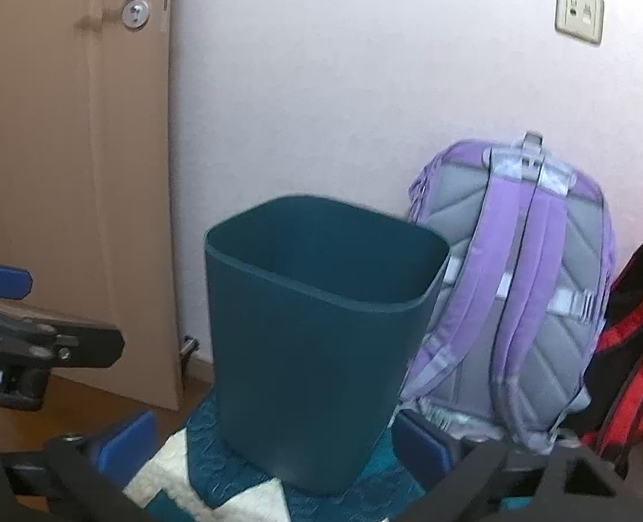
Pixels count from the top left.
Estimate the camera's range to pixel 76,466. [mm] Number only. 68
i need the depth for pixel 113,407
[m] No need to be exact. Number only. 1.00
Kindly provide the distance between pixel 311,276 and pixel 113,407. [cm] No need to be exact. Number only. 76
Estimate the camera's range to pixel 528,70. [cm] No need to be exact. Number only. 61
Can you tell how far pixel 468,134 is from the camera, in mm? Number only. 687
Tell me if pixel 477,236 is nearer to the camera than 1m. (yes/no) Yes.
